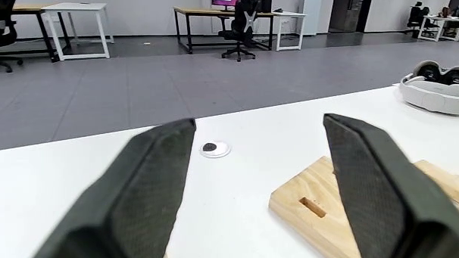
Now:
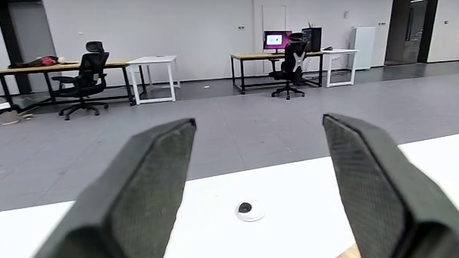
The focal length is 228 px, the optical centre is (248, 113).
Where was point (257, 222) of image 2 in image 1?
[222, 158]
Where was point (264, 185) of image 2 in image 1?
[227, 129]
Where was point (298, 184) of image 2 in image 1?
[258, 127]
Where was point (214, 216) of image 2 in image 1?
hidden
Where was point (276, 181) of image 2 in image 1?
[237, 124]
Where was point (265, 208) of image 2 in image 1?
[229, 147]
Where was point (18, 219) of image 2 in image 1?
out of view
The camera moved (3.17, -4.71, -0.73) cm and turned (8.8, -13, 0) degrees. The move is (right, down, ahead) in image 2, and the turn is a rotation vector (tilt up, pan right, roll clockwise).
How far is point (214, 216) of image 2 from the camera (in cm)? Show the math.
Same point in image 1: hidden, so can't triangulate
Depth by eye ≈ 42.1 cm
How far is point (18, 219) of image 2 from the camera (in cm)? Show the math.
Same point in image 1: out of view, so can't triangulate
Depth by eye ≈ 41.8 cm
